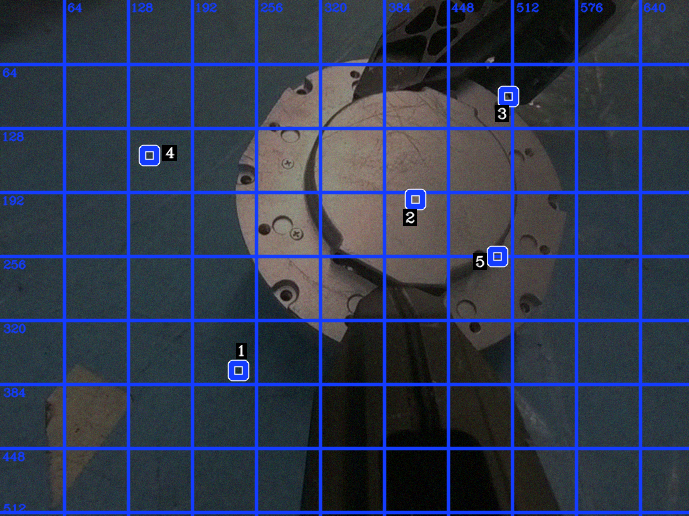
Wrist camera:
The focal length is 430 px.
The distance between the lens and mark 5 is 111 millimetres.
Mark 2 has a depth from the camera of 111 millimetres.
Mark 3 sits 164 millimetres from the camera.
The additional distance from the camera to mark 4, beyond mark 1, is 87 millimetres.
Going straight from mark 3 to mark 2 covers 84 millimetres.
